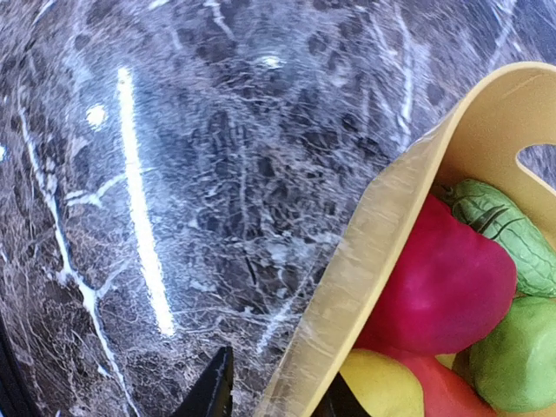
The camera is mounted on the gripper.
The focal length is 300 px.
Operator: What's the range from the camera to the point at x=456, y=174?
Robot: About 5 in
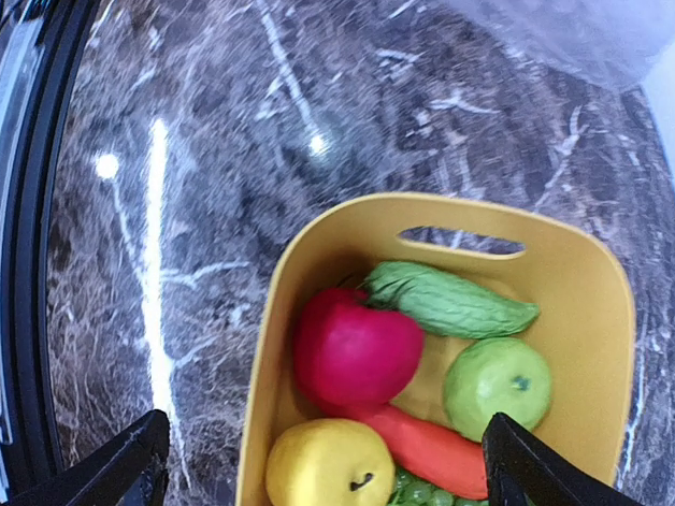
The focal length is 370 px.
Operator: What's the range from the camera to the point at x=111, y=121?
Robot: About 11 in
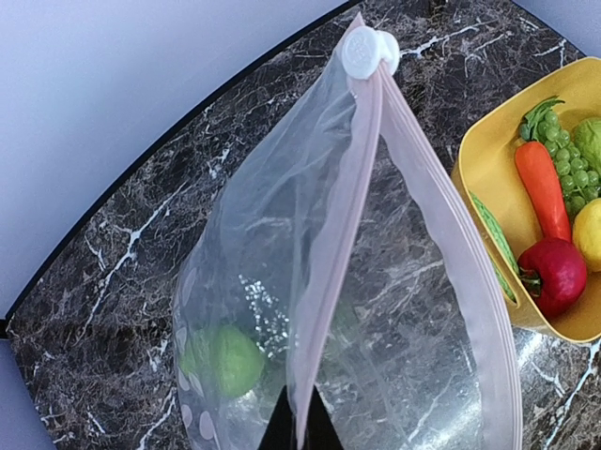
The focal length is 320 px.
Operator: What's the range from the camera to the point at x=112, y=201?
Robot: About 16 in
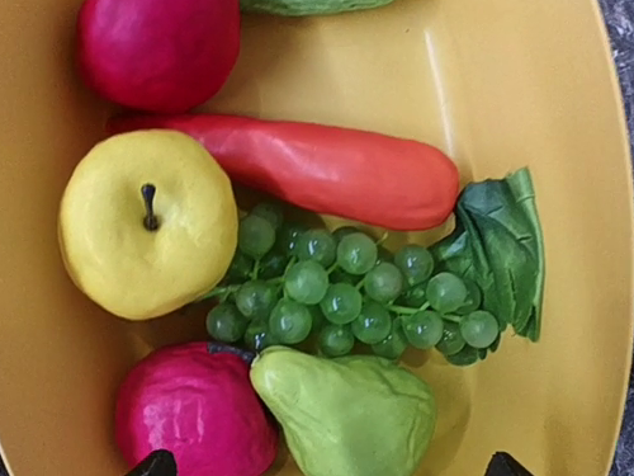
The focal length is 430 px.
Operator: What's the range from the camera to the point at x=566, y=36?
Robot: About 5 in
